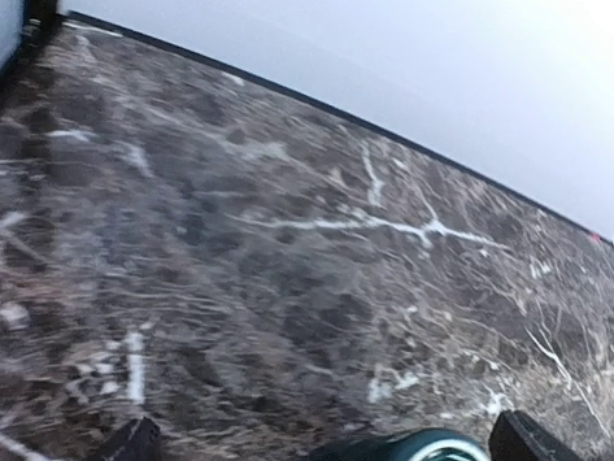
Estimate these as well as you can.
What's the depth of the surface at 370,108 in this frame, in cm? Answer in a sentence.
Seen from the camera, the surface at 370,108 lies at a depth of 42.0 cm.
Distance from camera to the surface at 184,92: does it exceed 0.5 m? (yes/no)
No.
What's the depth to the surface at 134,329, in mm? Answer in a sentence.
Measured from the camera, the surface at 134,329 is 226 mm away.
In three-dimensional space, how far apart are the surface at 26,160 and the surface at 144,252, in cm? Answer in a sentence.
The vector from the surface at 26,160 to the surface at 144,252 has a length of 9.8 cm.
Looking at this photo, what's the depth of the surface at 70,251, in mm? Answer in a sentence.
The distance between the lens and the surface at 70,251 is 228 mm.
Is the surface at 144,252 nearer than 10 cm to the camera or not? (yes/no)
No.
